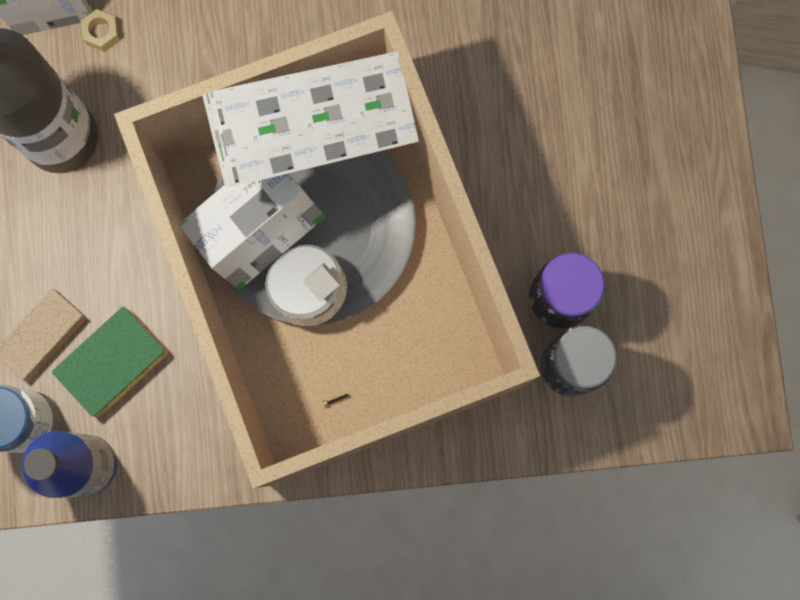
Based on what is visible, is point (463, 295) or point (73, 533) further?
point (73, 533)

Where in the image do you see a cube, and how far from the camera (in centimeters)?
(321,281), 130.8 centimeters

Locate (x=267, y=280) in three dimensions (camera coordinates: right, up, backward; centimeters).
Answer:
(-14.4, 2.1, -135.7)

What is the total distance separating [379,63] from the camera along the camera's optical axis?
4.126 ft

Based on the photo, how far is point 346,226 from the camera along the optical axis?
140.7cm

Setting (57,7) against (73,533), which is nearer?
(57,7)

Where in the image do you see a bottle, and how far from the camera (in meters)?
(68, 464), 1.225 meters

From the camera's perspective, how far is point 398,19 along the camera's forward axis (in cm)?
144.7

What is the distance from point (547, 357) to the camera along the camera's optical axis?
1327 mm

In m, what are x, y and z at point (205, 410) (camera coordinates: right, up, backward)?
(-0.216, -0.123, -1.385)

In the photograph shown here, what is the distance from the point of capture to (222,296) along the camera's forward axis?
4.592ft

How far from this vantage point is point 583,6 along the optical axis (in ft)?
4.76

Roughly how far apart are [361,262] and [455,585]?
818mm

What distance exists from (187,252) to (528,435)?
423 millimetres

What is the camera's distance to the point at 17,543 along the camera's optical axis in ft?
6.68

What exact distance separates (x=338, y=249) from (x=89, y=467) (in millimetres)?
364

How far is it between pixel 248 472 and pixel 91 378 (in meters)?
0.26

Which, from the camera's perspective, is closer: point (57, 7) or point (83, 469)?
point (83, 469)

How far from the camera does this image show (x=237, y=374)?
134.0 centimetres
